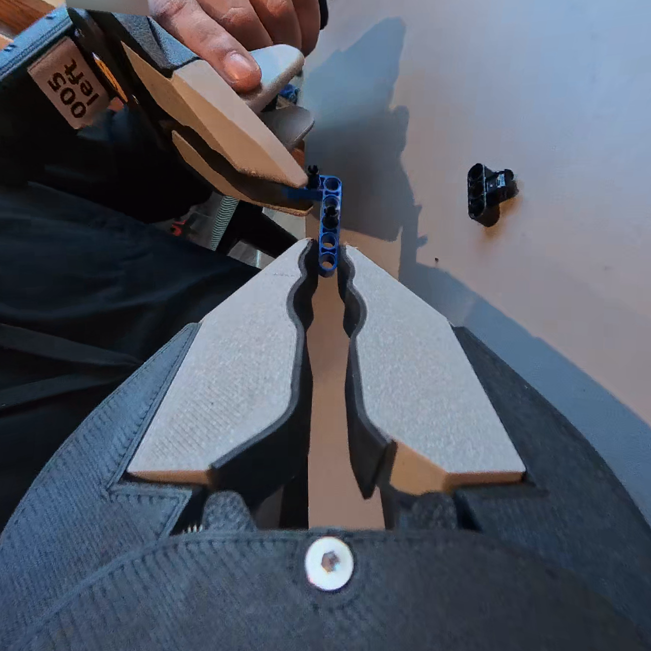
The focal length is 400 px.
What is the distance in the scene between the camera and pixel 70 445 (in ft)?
0.232

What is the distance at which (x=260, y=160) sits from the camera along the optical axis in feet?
0.475

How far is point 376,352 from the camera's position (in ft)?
0.291

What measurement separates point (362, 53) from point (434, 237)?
206 mm

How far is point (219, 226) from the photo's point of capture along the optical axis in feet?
1.663

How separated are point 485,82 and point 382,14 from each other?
0.166 m

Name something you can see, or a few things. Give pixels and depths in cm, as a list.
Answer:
- beam (328, 229): 14.4 cm

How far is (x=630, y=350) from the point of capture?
0.098m

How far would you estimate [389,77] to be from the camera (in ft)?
0.774

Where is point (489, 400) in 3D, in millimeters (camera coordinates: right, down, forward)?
(31, 13, 78)

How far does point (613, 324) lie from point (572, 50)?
100 mm

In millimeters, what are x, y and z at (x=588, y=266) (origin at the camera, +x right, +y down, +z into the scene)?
(74, -18, 111)

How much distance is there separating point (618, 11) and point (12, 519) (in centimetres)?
19.7

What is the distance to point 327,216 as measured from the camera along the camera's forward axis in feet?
0.474

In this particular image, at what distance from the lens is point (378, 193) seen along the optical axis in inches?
8.42
